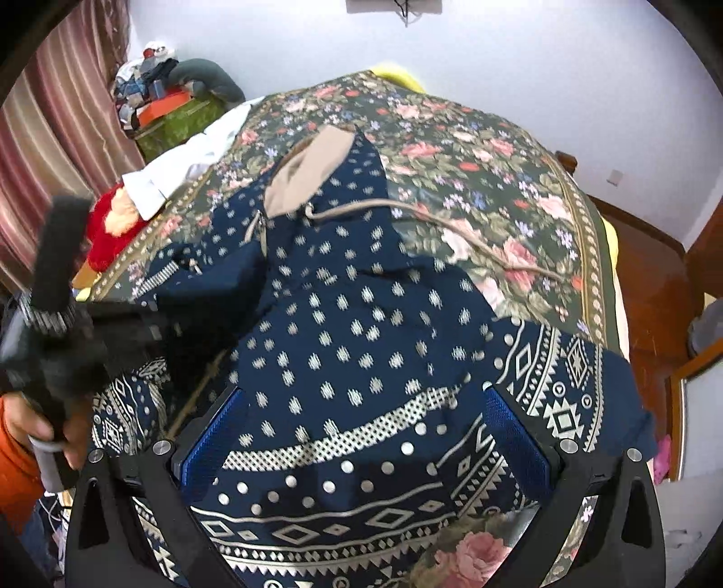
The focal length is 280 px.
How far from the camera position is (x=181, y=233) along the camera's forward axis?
363mm

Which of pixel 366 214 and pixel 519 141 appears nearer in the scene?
pixel 366 214

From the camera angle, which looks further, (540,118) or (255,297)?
(540,118)

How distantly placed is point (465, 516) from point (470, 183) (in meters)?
0.341

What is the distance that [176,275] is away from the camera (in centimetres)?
31.9

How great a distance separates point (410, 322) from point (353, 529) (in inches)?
6.35

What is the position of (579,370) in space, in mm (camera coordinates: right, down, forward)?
(176, 54, 175)

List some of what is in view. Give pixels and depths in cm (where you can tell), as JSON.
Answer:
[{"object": "white cloth", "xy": [195, 157], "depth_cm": 50.9}, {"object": "floral bedspread", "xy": [474, 157], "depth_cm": 35.4}, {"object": "green box", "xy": [180, 122], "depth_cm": 98.4}, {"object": "red plush toy", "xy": [113, 221]}, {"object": "navy hoodie", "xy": [361, 316], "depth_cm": 23.1}, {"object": "drawstring", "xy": [453, 227], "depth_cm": 26.4}]

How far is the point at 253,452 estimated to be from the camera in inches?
6.92

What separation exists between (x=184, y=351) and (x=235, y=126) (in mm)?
641

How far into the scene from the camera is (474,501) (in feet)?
0.453

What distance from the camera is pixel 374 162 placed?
0.985 ft

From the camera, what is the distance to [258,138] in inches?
19.10

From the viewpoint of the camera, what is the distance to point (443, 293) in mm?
226

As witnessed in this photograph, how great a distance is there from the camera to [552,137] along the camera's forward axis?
0.947 m

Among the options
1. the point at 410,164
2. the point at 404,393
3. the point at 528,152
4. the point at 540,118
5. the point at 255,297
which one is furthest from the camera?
the point at 540,118

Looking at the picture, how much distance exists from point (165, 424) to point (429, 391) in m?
0.253

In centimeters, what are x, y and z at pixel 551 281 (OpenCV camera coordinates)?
(20.1, -2.6, 25.0)
